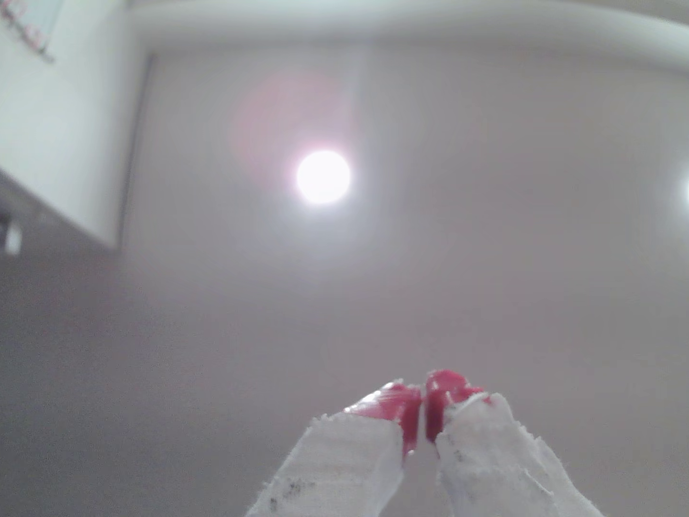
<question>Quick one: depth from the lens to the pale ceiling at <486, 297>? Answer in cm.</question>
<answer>about 84.2 centimetres</answer>
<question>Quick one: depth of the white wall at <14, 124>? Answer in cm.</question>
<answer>about 55.0 centimetres</answer>
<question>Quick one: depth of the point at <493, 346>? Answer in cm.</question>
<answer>about 82.7 centimetres</answer>
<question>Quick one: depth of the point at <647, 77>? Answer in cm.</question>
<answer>about 92.4 centimetres</answer>
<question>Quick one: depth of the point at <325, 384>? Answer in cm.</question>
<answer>about 82.1 centimetres</answer>
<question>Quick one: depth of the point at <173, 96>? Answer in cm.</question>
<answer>about 93.4 centimetres</answer>
